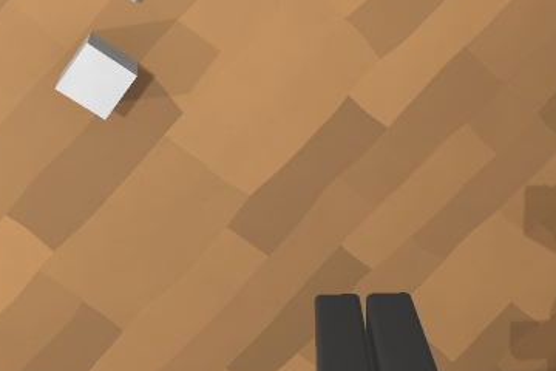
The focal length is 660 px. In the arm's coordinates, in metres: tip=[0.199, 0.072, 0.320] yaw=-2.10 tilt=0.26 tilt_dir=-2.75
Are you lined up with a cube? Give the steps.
Cube: at (98, 76)
Spot straight below the gripper: (212, 24)
Error right in the image: about -0.070 m
Error up in the image: about -0.019 m
Image right, in the arm's axes = (cos(yaw), sin(yaw)) = (cos(-2.10), sin(-2.10)) = (-0.505, -0.863)
Image up, in the arm's axes = (-sin(yaw), cos(yaw)) = (0.863, -0.505)
Move = error right * image right + error up * image up = -0.070 * (-0.505, -0.863) + (-0.019) * (0.863, -0.505) = (0.019, 0.070) m
New position = tip + move = (0.199, 0.072) + (0.019, 0.070) = (0.218, 0.142) m
Length of the move = sqrt(0.019^2 + 0.070^2) = 0.073 m
Lined up (within 0.02 m)? 0.073 >= 0.02, so no
